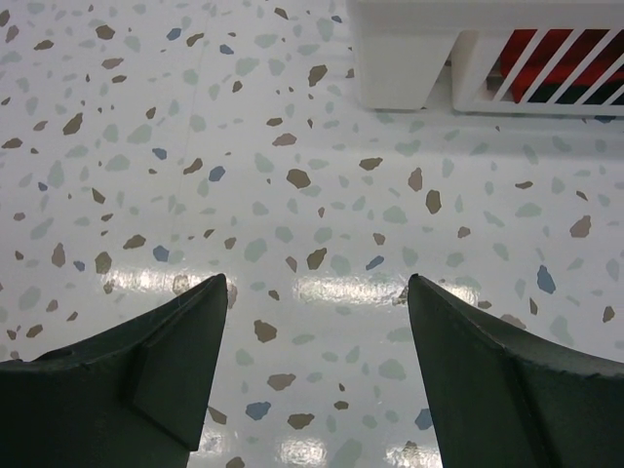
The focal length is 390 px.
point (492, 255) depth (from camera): 30 cm
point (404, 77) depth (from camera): 27 cm
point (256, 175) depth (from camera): 33 cm
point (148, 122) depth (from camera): 34 cm
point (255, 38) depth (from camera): 36 cm
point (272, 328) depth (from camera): 29 cm
